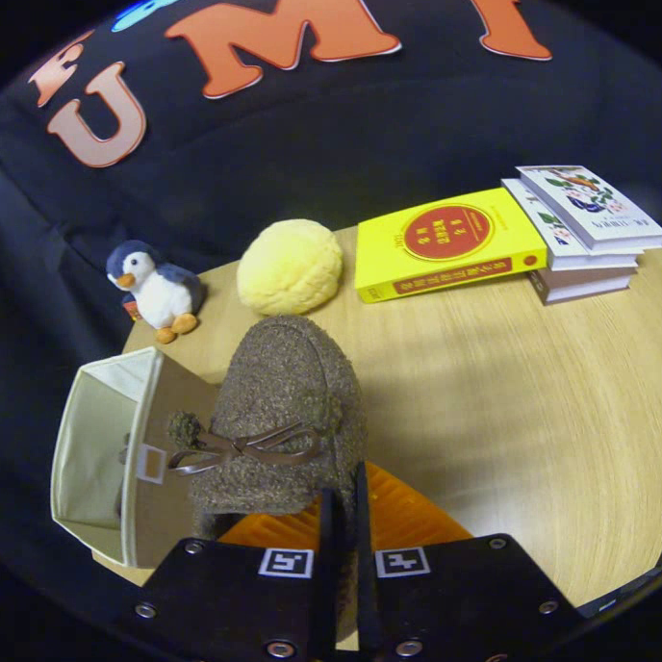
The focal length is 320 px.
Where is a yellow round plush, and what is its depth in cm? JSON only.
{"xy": [290, 265], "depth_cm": 40.0}
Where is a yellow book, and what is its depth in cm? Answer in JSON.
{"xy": [443, 243], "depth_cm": 39.9}
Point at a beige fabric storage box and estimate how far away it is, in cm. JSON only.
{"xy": [108, 457], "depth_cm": 31.7}
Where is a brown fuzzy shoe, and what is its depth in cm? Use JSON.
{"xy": [285, 413], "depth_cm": 13.7}
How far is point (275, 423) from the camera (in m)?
0.134
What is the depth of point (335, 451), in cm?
12.9
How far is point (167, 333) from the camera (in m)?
0.535
